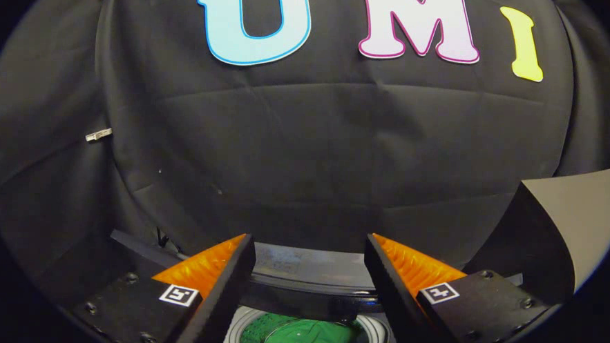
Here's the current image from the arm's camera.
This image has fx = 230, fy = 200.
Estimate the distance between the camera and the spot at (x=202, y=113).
55.8 centimeters.
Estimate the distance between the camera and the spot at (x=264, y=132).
56.9 centimeters.
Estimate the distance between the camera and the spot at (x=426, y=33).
39.8 centimeters.
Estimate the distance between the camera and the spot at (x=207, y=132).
58.4 centimeters.
